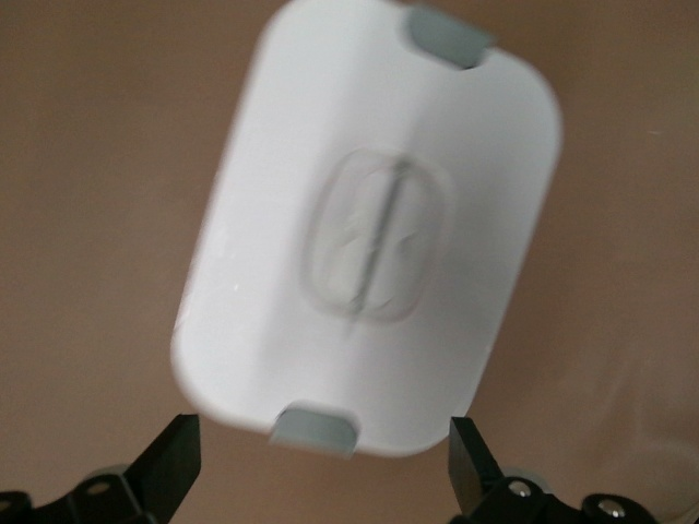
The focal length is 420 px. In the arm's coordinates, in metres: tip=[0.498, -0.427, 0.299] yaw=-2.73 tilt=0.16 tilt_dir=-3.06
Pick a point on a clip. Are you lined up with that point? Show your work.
Clip: pixel (314, 426)
Where the gripper would land: (307, 322)
Offset right in the image ≈ 0.002 m
Offset up in the image ≈ -0.078 m
Image right, in the arm's axes = (cos(yaw), sin(yaw)) = (cos(-2.73), sin(-2.73)) = (-0.916, -0.400)
Image up, in the arm's axes = (-sin(yaw), cos(yaw)) = (0.400, -0.916)
Move = offset right * image right + offset up * image up = 0.002 * (-0.916, -0.400) + (-0.078) * (0.400, -0.916) = (-0.033, 0.071) m
Goal = tip + move = (0.498, -0.427) + (-0.033, 0.071) = (0.465, -0.356) m
Length of the move = sqrt((-0.033)^2 + 0.071^2) = 0.078 m
Lined up (within 0.02 m)? 0.078 >= 0.02, so no
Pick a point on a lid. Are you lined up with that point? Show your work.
Lid: pixel (327, 163)
Where the gripper would land: (307, 322)
Offset right in the image ≈ 0.018 m
Offset up in the image ≈ 0.116 m
Image right, in the arm's axes = (cos(yaw), sin(yaw)) = (cos(-2.73), sin(-2.73)) = (-0.916, -0.400)
Image up, in the arm's axes = (-sin(yaw), cos(yaw)) = (0.400, -0.916)
Move = offset right * image right + offset up * image up = 0.018 * (-0.916, -0.400) + 0.116 * (0.400, -0.916) = (0.030, -0.113) m
Goal = tip + move = (0.498, -0.427) + (0.030, -0.113) = (0.528, -0.540) m
Length of the move = sqrt(0.030^2 + (-0.113)^2) = 0.117 m
Lined up (within 0.02 m)? 0.117 >= 0.02, so no
